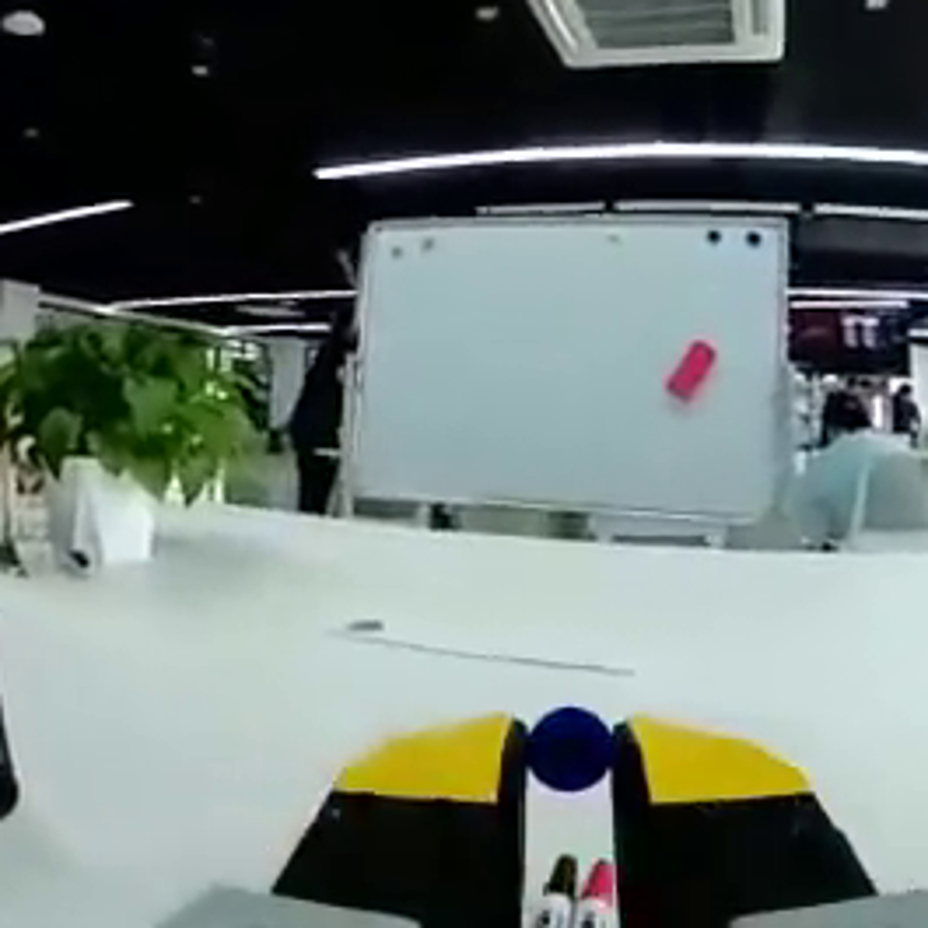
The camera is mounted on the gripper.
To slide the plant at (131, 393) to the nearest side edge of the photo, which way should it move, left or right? left
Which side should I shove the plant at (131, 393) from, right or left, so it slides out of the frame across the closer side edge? right
